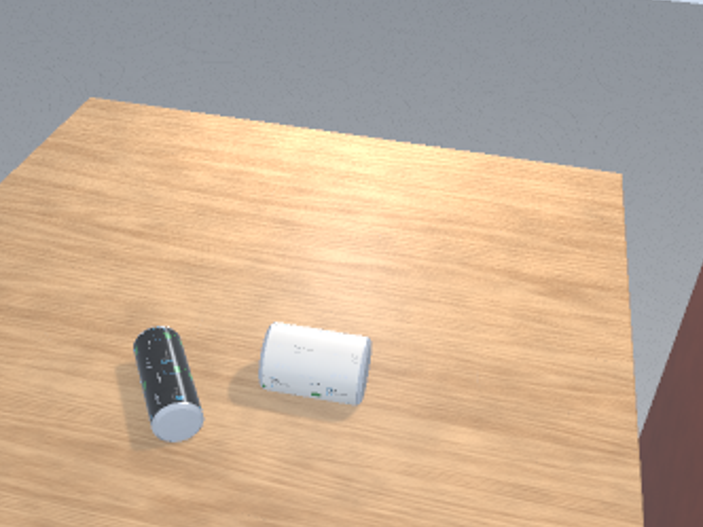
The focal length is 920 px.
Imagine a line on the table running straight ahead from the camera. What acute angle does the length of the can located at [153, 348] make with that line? Approximately 21°
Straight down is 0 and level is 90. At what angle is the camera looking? Approximately 56°
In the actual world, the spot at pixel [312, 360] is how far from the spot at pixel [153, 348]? Approximately 6.7 inches
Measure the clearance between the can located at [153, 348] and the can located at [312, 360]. Approximately 2.6 inches
